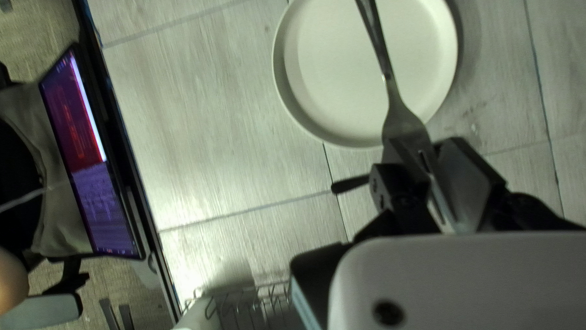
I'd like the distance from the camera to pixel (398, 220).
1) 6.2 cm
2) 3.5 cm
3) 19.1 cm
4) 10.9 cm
4
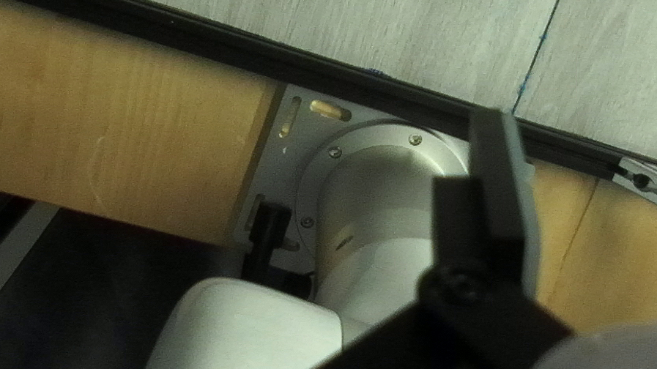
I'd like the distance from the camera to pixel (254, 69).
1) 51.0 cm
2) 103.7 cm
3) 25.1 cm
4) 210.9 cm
1
